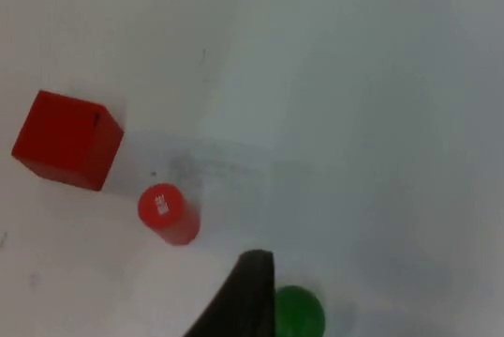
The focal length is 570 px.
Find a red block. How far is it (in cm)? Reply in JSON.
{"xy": [69, 137], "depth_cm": 38.9}
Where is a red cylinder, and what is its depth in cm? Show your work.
Location: (165, 211)
Edges: (154, 230), (185, 199)
Size in the image = sqrt((185 - 154)**2 + (230 - 199)**2) = 44 px
Physical size ~ 2.7 cm
Depth = focal length * physical size / size in the image = 570 * 2.7 / 44 = 35.0 cm
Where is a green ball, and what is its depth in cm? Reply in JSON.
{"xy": [298, 310], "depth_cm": 35.7}
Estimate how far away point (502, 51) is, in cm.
47.1
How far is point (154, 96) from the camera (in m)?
0.456
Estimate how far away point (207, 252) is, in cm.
40.8
